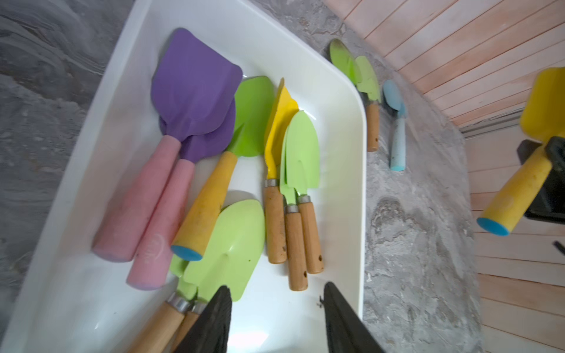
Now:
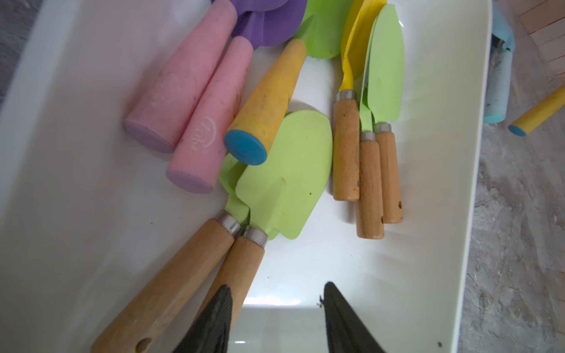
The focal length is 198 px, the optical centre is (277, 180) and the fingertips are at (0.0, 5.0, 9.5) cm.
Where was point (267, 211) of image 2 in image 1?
[212, 285]
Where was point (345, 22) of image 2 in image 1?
[265, 130]
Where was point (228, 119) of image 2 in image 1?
[173, 230]
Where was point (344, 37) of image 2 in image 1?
[264, 141]
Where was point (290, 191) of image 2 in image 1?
[232, 263]
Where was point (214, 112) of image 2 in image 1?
[162, 228]
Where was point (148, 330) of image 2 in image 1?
out of view
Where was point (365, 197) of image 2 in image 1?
[291, 258]
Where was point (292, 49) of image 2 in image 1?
[224, 162]
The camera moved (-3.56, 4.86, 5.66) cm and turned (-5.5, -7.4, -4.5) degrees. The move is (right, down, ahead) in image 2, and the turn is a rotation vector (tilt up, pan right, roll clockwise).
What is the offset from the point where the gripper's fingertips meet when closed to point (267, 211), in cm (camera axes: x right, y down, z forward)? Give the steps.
Same point in image 1: (212, 285)
Lens distortion: small, but non-square pixels can throw off triangulation
Depth: about 14.2 cm
Right of the camera = (x - centre x) * depth / focal length = (267 - 277) * 14.2 / 198 = -0.7 cm
Down from the camera = (y - centre y) * depth / focal length = (211 - 180) * 14.2 / 198 = 2.2 cm
From the fingertips = (right, down, depth) - fingertips = (-0.7, 2.2, 14.2) - (0.0, 5.0, 9.5) = (-0.7, -2.8, 4.7) cm
Would closing now pinch that exact spot? no
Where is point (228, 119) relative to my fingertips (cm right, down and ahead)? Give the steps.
Same point in image 1: (173, 230)
Lens distortion: small, but non-square pixels can throw off triangulation
Depth: about 11.4 cm
Right of the camera: about -2.8 cm
Down from the camera: about -3.3 cm
From the fingertips = (right, down, depth) - fingertips = (-2.8, -3.3, 11.4) - (0.0, 5.0, 9.5) = (-2.8, -8.3, 1.9) cm
Would closing now pinch that exact spot? no
